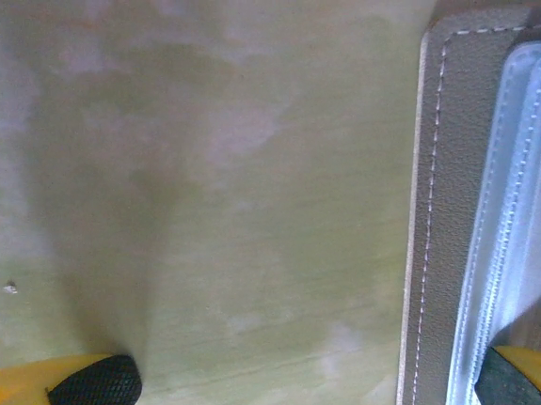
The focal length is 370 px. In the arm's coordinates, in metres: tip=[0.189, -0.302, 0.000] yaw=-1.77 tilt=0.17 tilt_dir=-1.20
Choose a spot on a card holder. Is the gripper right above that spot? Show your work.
Card holder: at (430, 235)
Going straight down, the gripper lands at: (300, 340)
Error right in the picture ≈ 0.027 m
Error up in the picture ≈ 0.031 m
Picture right, in the arm's axes = (cos(yaw), sin(yaw)) = (cos(-1.77), sin(-1.77)) = (-0.198, -0.980)
Picture up, in the arm's axes = (-sin(yaw), cos(yaw)) = (0.980, -0.198)
Move = error right × picture right + error up × picture up = 0.027 × (-0.198, -0.980) + 0.031 × (0.980, -0.198) = (0.025, -0.033) m
Goal = tip + move = (0.189, -0.302) + (0.025, -0.033) = (0.214, -0.335) m
Distance to move = √(0.025² + (-0.033)²) = 0.041 m
Lined up (within 0.02 m)? 0.041 ≥ 0.02, so no
